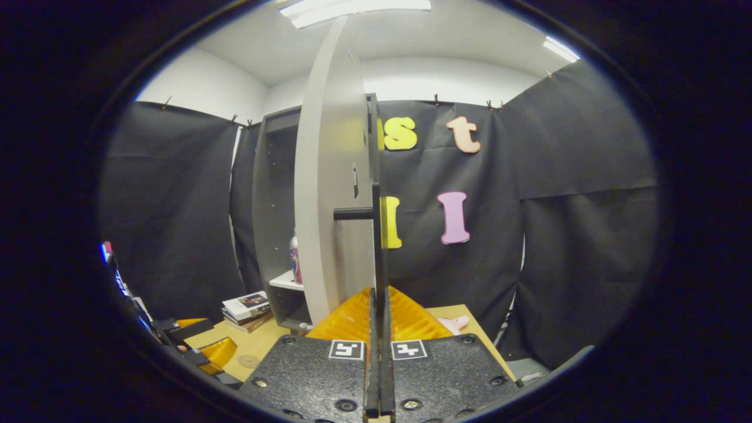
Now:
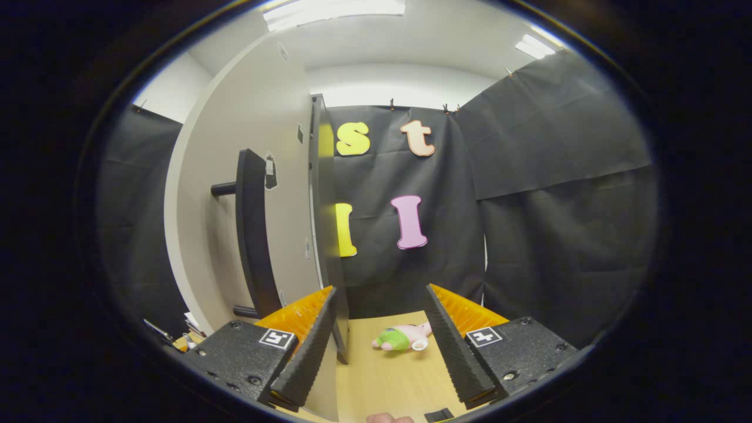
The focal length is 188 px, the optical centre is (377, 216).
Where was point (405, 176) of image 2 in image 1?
[451, 172]
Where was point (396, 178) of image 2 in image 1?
[442, 174]
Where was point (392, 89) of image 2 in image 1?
[436, 83]
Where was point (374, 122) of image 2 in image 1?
[420, 117]
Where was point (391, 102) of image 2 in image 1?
[435, 97]
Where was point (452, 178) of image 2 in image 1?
[496, 176]
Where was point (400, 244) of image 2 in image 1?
[444, 239]
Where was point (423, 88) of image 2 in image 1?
[466, 84]
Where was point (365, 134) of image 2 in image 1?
[412, 129]
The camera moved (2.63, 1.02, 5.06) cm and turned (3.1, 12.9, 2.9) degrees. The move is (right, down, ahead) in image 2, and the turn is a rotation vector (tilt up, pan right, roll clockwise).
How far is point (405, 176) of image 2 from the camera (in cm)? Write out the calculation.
Same point in image 1: (451, 172)
Lens distortion: too large to triangulate
Depth by eye ≈ 101.4 cm
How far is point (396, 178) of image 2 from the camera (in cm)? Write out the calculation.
Same point in image 1: (442, 174)
Lens distortion: too large to triangulate
Depth by eye ≈ 101.2 cm
